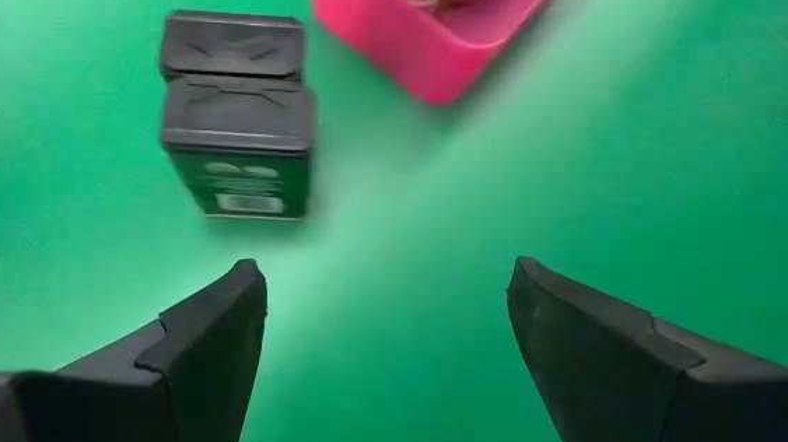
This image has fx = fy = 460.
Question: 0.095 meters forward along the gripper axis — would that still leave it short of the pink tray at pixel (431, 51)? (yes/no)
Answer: yes

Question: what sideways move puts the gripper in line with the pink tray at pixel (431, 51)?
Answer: For the pink tray at pixel (431, 51): 34 millimeters to the right.

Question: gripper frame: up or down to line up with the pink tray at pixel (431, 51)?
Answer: To aim directly at the pink tray at pixel (431, 51), the end effector must shift, in its own frame, up.

